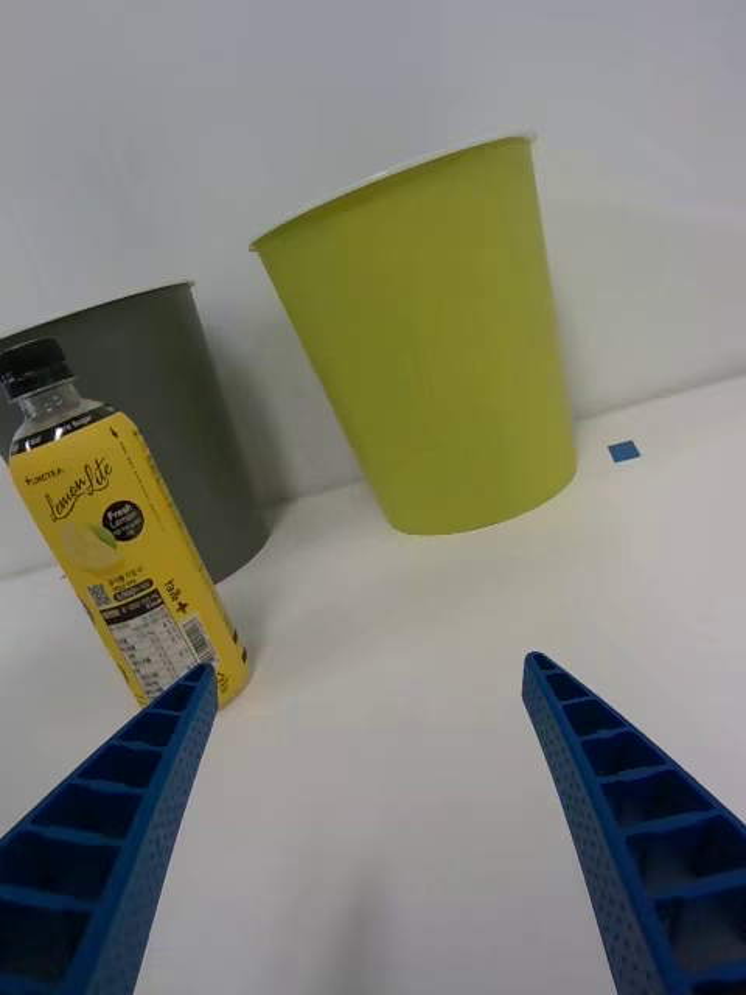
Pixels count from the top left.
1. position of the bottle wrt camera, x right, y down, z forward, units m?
[-0.128, -0.006, 0.280]
